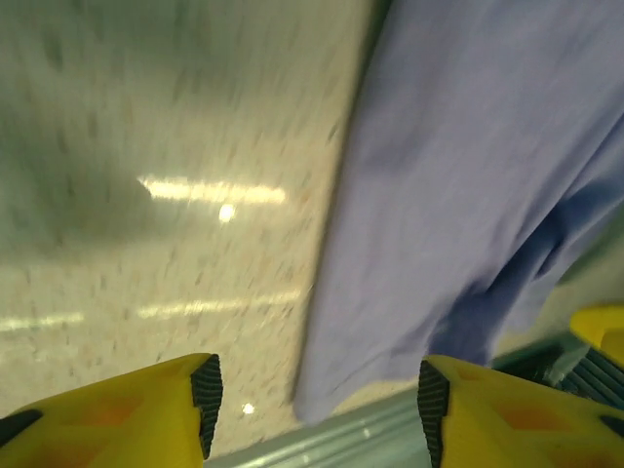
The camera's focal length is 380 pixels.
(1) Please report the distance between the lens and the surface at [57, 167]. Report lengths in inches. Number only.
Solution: 3.4
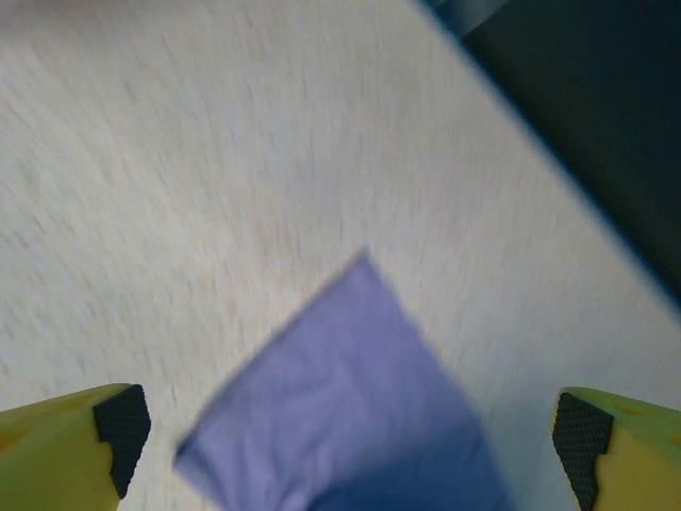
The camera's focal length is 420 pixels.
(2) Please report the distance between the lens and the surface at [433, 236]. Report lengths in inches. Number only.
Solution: 14.2
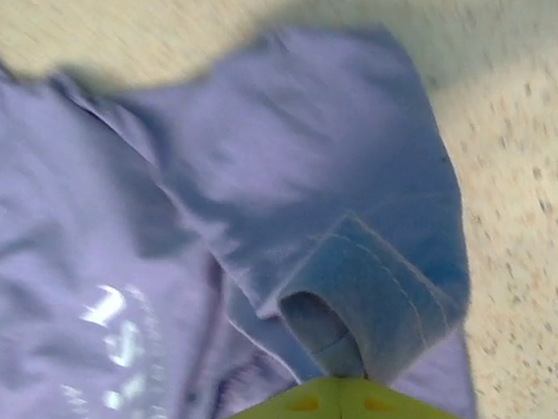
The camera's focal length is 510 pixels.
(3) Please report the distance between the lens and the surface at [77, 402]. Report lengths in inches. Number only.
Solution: 12.7
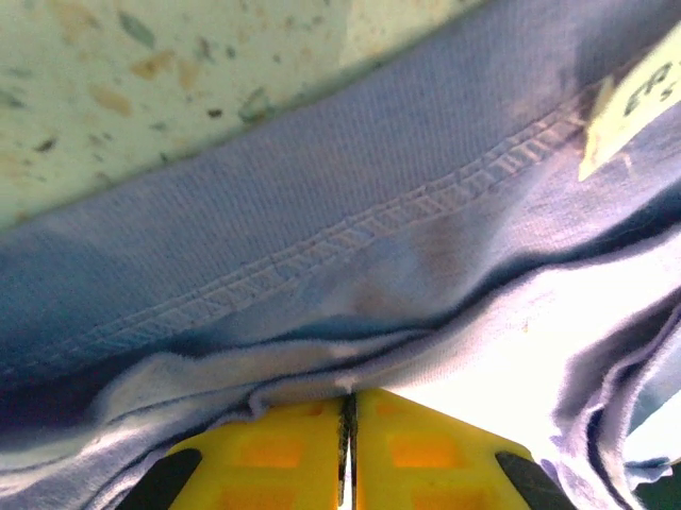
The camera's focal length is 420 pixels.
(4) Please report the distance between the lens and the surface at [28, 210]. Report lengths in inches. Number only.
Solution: 1.6
